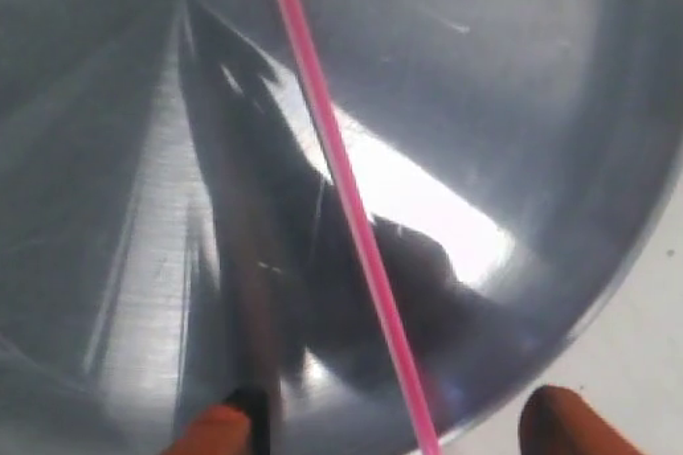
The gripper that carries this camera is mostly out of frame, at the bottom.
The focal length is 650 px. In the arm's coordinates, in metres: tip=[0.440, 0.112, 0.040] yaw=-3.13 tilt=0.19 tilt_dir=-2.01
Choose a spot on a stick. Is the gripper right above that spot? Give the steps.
Stick: pixel (359, 226)
Going straight down, the gripper lands at: (386, 346)
Gap right in the picture ≈ -0.007 m
Gap up in the picture ≈ 0.031 m
Picture right, in the arm's axes = (cos(yaw), sin(yaw)) = (cos(-3.13), sin(-3.13)) = (-1.000, -0.012)
Picture up, in the arm's axes = (-sin(yaw), cos(yaw)) = (0.012, -1.000)
Move = gap right · picture right + gap up · picture up = -0.007 · (-1.000, -0.012) + 0.031 · (0.012, -1.000) = (0.007, -0.031) m
Goal = tip + move = (0.440, 0.112) + (0.007, -0.031) = (0.447, 0.081) m
Distance to move = √(0.007² + (-0.031)²) = 0.032 m
Lined up (within 0.02 m)? 0.032 ≥ 0.02, so no
